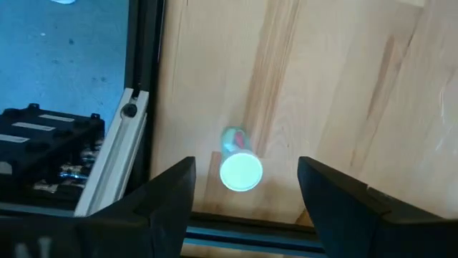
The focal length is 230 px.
### In gripper terms, how much left/right and up/down until the tool tip points at the green-capped bottle (cm)?
left: 0.3 centimeters / down: 2.0 centimeters

### In gripper-forward terms, how far away is the green-capped bottle from the tips (cm)?
~2.9 centimeters

